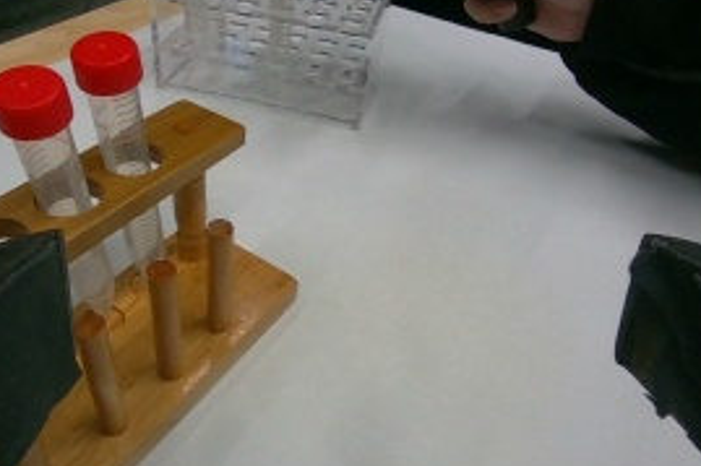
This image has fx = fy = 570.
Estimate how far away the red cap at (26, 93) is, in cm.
15.6
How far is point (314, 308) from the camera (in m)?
0.275
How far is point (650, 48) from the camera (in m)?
0.339
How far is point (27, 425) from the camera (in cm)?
7.5
